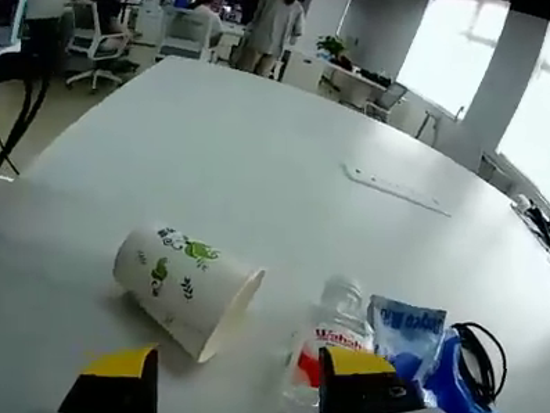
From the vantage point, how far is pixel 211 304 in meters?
0.142

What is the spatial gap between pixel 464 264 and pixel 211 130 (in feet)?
1.586

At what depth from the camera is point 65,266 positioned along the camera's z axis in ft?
0.591

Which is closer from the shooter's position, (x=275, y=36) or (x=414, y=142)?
(x=414, y=142)

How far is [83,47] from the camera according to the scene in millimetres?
1937

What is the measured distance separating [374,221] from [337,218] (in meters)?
0.073

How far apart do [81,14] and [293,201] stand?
276.2cm

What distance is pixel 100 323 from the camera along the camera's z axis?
0.160 metres

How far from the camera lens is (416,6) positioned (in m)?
3.671

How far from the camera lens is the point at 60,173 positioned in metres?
0.252

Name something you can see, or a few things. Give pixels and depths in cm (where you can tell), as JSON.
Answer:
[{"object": "blue-and-white packet", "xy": [406, 333], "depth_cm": 23.8}, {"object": "white power strip", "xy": [396, 187], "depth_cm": 54.8}, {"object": "paper cup", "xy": [186, 287], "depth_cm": 14.7}, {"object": "clear plastic bottle", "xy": [299, 402]}, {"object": "white table", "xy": [244, 155], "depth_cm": 41.8}, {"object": "black cable", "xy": [475, 363]}]

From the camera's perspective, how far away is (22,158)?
48.49 inches

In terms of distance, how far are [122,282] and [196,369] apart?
75mm

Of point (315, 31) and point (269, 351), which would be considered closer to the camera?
point (269, 351)

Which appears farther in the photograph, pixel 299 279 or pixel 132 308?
pixel 299 279

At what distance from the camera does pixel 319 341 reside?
156 mm

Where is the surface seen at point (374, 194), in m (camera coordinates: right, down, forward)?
(0.170, -0.021, 0.479)

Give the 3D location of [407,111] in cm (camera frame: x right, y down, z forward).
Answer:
(184.0, -129.7, 356.4)
